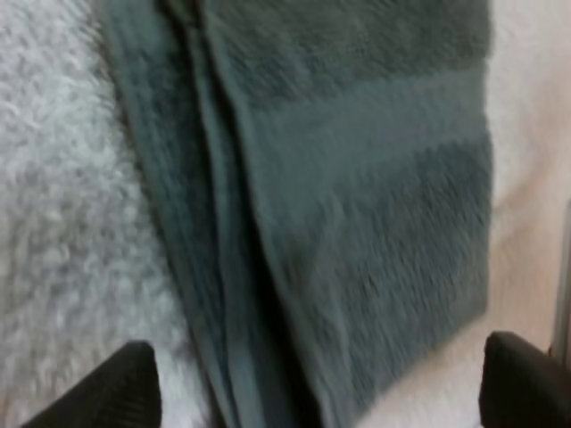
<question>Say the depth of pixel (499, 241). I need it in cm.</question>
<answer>approx. 34.0 cm</answer>
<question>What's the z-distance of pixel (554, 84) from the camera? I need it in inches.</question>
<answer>approx. 15.2 in</answer>
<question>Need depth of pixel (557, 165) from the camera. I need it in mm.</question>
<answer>approx. 417 mm</answer>
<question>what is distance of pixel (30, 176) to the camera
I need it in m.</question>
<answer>approx. 0.117 m</answer>
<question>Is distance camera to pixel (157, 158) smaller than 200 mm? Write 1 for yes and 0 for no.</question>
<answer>1</answer>
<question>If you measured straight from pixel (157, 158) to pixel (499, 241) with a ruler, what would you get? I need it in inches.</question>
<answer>approx. 10.3 in</answer>
